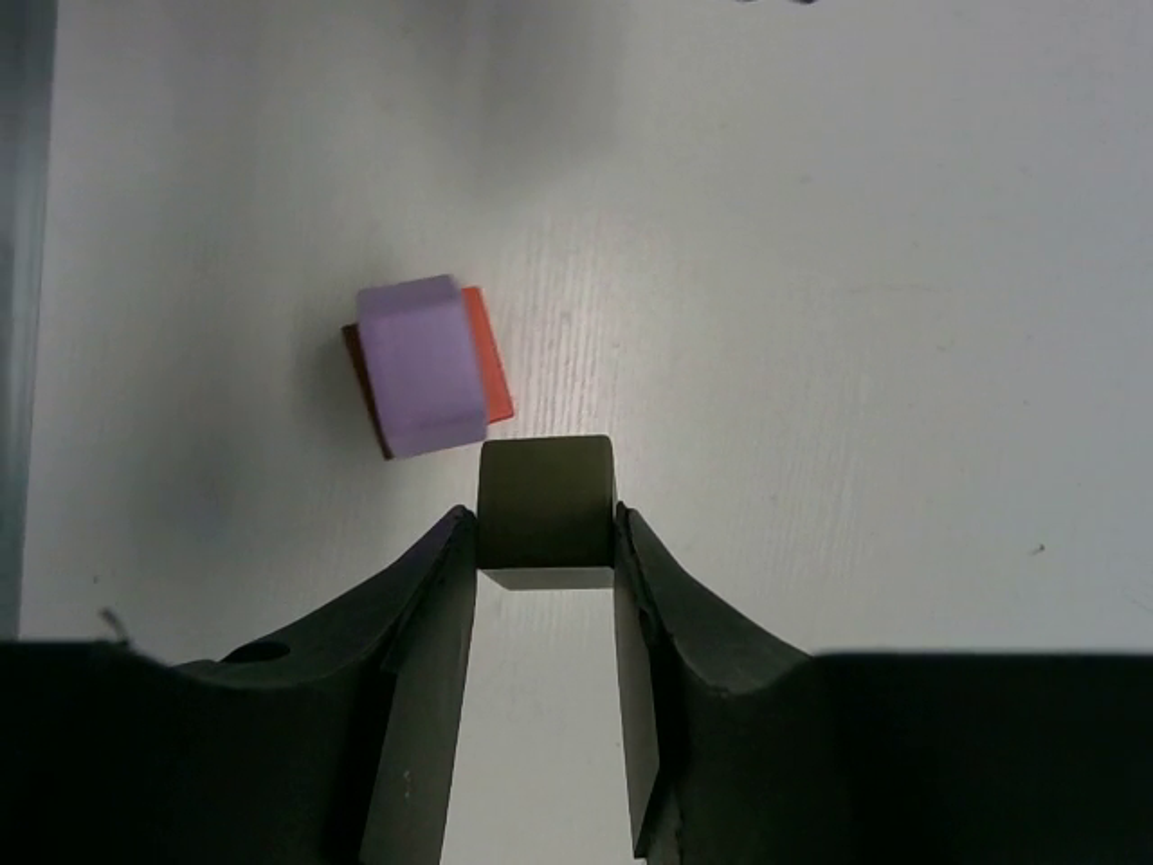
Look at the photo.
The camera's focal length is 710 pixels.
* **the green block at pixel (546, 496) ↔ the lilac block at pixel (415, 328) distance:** 2.9 inches.
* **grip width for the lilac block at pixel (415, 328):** 1.2 inches.
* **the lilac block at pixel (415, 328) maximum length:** 1.9 inches.
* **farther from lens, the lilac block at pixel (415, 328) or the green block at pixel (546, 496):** The lilac block.
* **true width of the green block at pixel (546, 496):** 1.1 inches.
